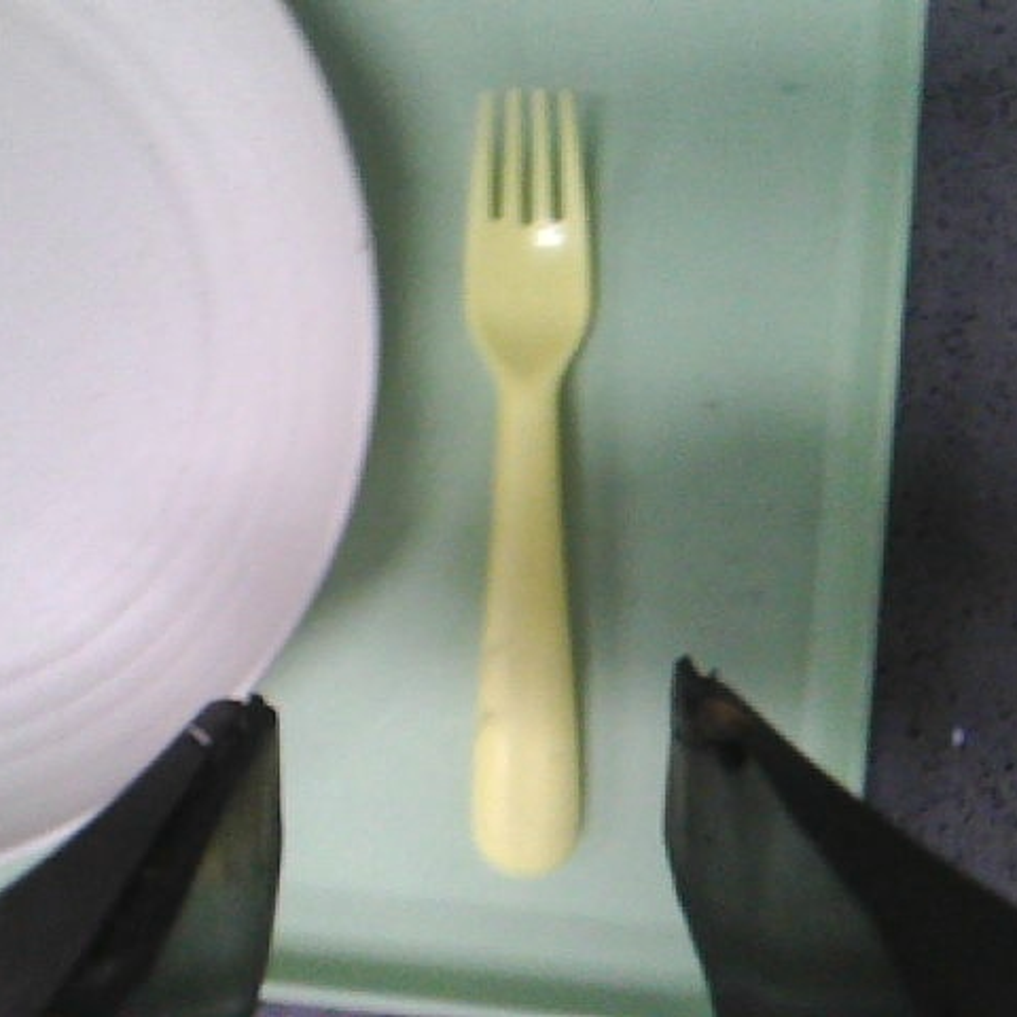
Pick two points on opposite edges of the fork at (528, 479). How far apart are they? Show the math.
Physical span ~ 15.7 cm
Endpoints: (528, 92), (528, 876)
Span in the image = 876 - 92 = 784 px
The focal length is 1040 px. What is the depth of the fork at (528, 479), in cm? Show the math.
Depth = focal length * physical span / span in the image = 1040 * 15.7 / 784 = 20.8 cm
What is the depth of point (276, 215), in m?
0.208
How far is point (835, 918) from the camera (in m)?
0.071
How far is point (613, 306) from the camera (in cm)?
21.2
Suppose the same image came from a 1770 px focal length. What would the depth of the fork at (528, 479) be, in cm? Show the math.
Depth = focal length * physical span / span in the image = 1770 * 15.7 / 784 = 35.4 cm
